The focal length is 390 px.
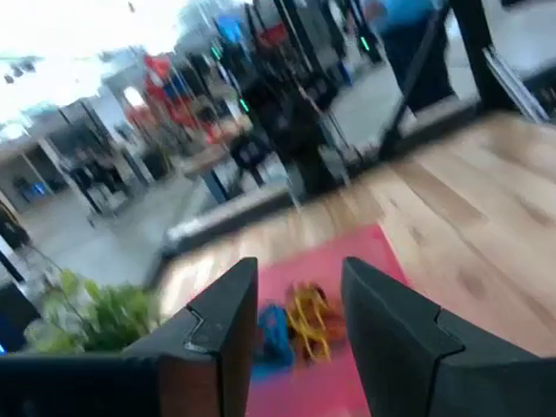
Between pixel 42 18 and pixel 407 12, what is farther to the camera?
pixel 42 18

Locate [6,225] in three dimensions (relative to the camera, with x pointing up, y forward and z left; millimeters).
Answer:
(-187, 4243, 3006)

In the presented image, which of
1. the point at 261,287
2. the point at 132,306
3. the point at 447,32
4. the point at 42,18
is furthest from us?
the point at 42,18

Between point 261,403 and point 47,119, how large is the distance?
532.1 cm

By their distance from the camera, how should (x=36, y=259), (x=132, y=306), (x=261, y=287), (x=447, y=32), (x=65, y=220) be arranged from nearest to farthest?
1. (x=132, y=306)
2. (x=261, y=287)
3. (x=447, y=32)
4. (x=36, y=259)
5. (x=65, y=220)

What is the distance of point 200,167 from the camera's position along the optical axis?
6.070 ft

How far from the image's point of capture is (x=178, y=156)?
4919 mm

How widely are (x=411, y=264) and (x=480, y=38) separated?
18.69 inches

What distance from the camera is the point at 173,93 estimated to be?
14.672ft

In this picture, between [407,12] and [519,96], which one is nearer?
[519,96]

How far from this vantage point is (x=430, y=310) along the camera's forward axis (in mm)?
74

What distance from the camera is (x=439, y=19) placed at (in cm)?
68.4

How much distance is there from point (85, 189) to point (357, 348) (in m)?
5.542

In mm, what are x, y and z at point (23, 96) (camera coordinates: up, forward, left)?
(1298, 4430, 2939)

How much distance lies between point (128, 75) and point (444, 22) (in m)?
4.559

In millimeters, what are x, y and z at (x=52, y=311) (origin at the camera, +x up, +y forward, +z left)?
(-117, 437, 256)

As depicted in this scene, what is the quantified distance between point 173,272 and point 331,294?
414 millimetres

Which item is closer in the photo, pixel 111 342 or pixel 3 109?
pixel 111 342

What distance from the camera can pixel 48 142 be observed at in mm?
4769

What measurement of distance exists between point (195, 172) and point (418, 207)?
56.39 inches

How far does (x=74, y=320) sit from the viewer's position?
1.385ft

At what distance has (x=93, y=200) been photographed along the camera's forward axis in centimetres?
508.2

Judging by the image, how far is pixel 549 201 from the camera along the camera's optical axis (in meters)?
0.452
